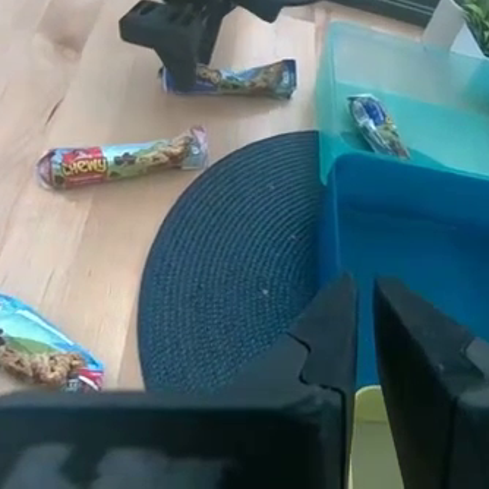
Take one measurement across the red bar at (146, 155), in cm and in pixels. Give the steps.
True size ~ 13.2 cm
Edges: (39, 172), (206, 147)
Size in pixels = sqrt((206 - 39)**2 + (172 - 147)**2) = 169 px
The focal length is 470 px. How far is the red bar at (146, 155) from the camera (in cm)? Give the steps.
Distance = focal length * true size / size in pixels = 470 * 13.2 / 169 = 36.7 cm
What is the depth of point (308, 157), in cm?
47.4
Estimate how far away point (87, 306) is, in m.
0.332
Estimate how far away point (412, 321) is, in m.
0.080
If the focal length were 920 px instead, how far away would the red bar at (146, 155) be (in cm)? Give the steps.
Distance = focal length * true size / size in pixels = 920 * 13.2 / 169 = 71.9 cm
